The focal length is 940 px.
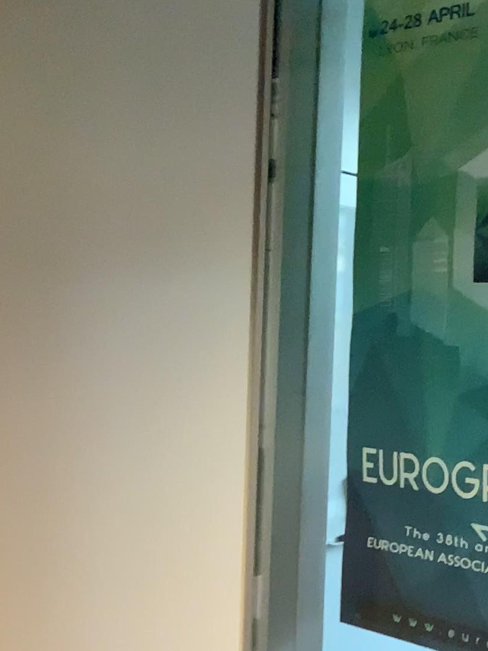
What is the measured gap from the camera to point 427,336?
86 centimetres

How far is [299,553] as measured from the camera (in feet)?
2.89

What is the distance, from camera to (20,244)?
3.65 ft

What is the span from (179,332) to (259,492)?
0.18 m

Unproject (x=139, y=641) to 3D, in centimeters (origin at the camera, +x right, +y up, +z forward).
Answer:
(-11, -32, 96)

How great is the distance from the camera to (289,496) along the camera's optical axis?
0.87 meters

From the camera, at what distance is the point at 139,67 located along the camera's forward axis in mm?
973

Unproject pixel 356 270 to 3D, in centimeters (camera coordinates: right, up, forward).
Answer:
(11, 5, 93)

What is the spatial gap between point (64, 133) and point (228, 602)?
1.77 feet

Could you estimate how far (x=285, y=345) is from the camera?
0.87 metres

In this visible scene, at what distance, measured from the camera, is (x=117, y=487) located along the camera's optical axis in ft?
3.24

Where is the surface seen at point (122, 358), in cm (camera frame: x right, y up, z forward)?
(-13, -4, 99)

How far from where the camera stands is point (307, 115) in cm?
88

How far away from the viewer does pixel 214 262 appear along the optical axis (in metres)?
0.90
